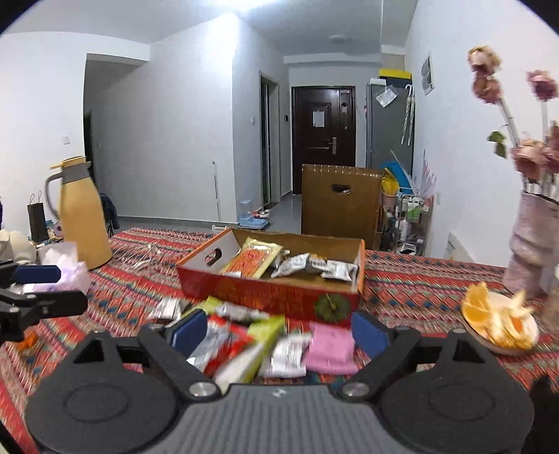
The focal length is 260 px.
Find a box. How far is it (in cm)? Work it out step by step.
Position in the image: (342, 204)
Endpoints: (302, 204), (382, 209)
Size in pixels = sqrt((382 - 302)^2 + (209 - 204)^2) = 80 px
Actual size: about 39.6 cm
Distance = focal length * actual size / size in pixels = 260 * 39.6 / 80 = 128.7 cm
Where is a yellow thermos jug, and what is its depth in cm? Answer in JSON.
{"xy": [80, 215], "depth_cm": 53.0}
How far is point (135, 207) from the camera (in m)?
3.487
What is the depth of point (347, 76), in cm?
375.2
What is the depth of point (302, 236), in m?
0.596
